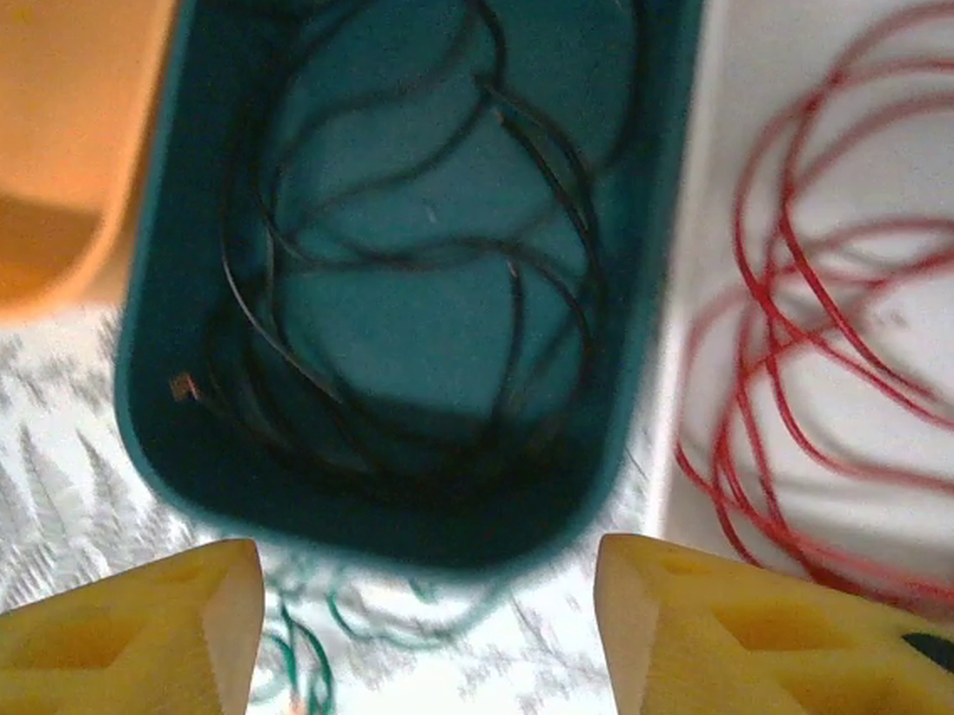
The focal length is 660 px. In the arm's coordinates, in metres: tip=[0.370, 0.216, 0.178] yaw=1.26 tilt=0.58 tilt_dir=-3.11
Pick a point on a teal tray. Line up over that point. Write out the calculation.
Teal tray: pixel (382, 489)
Spot straight below the gripper: (515, 458)
Gap right in the picture ≈ -0.049 m
Gap up in the picture ≈ -0.011 m
Picture right, in the arm's axes = (cos(yaw), sin(yaw)) = (cos(1.26), sin(1.26)) = (0.306, 0.952)
Picture up, in the arm's axes = (-sin(yaw), cos(yaw)) = (-0.952, 0.306)
Move = gap right × picture right + gap up × picture up = -0.049 × (0.306, 0.952) + (-0.011) × (-0.952, 0.306) = (-0.005, -0.050) m
Target = tip + move = (0.370, 0.216) + (-0.005, -0.050) = (0.365, 0.166) m
Length of the move = √((-0.005)² + (-0.050)²) = 0.050 m
Lined up before moving (within 0.02 m)? 0.050 ≥ 0.02, so no
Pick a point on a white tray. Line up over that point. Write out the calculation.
White tray: pixel (786, 88)
Spot straight below the gripper: (515, 458)
Gap right in the picture ≈ 0.102 m
Gap up in the picture ≈ 0.130 m
Picture right, in the arm's axes = (cos(yaw), sin(yaw)) = (cos(1.26), sin(1.26)) = (0.306, 0.952)
Picture up, in the arm's axes = (-sin(yaw), cos(yaw)) = (-0.952, 0.306)
Move = gap right × picture right + gap up × picture up = 0.102 × (0.306, 0.952) + 0.130 × (-0.952, 0.306) = (-0.093, 0.137) m
Target = tip + move = (0.370, 0.216) + (-0.093, 0.137) = (0.277, 0.353) m
Length of the move = √((-0.093)² + 0.137²) = 0.166 m
Lined up before moving (within 0.02 m)? 0.166 ≥ 0.02, so no
